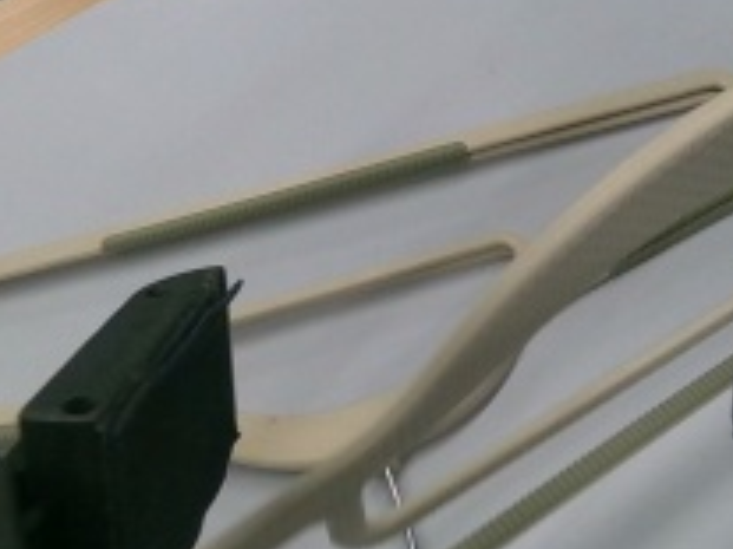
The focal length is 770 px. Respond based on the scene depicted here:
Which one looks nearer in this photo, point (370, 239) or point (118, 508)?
point (118, 508)

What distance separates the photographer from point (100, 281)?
0.300 m

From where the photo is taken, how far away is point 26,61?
406mm

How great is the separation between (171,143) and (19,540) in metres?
0.305

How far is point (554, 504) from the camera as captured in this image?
224 mm

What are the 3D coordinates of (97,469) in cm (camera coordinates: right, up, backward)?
(-2.4, -1.7, -7.0)

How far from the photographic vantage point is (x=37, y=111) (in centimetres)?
37.7

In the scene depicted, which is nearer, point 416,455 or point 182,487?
point 182,487

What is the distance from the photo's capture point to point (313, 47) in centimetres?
39.3

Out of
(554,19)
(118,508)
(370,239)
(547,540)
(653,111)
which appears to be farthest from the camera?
(554,19)

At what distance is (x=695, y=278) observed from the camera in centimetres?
27.5

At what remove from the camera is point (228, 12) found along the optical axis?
1.389 feet

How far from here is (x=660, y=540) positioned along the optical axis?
0.704 ft

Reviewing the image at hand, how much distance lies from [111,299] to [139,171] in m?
0.071

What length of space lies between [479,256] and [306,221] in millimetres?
72

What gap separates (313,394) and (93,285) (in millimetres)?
102

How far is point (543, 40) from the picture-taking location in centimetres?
38.2

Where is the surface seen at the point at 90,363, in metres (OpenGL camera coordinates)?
(-0.028, -0.009, -0.079)

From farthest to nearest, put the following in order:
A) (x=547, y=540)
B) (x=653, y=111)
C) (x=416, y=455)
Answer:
(x=653, y=111) > (x=416, y=455) > (x=547, y=540)

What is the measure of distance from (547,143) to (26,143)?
23.7 centimetres

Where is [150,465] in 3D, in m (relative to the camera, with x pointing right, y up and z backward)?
(-0.021, -0.019, -0.077)

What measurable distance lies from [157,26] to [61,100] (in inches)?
2.80
